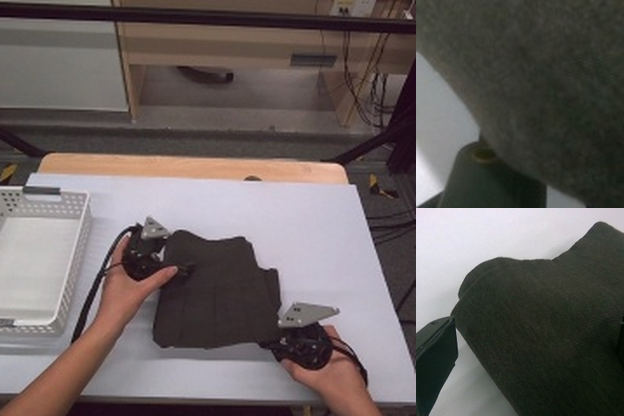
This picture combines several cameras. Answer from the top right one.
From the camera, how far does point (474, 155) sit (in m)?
0.079

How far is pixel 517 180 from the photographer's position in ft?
0.235

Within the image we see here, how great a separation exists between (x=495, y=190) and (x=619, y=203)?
0.020 meters

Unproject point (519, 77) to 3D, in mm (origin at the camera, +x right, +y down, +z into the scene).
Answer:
(0, -4, 64)

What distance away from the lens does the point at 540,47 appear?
60 mm

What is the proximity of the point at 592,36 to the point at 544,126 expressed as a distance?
1.7 centimetres

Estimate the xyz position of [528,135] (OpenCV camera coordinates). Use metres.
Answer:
(0.001, 0.005, 0.066)

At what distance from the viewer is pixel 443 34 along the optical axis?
7.0cm

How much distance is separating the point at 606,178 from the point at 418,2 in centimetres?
4.5

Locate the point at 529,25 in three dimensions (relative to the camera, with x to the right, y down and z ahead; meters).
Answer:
(0.002, -0.012, 0.060)

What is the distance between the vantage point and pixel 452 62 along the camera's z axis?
71 mm

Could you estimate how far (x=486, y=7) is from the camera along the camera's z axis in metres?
0.064

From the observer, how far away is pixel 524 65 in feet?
0.205

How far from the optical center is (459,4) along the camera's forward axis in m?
0.066

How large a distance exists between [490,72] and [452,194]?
0.021 metres

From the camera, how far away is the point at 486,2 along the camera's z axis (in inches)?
2.50
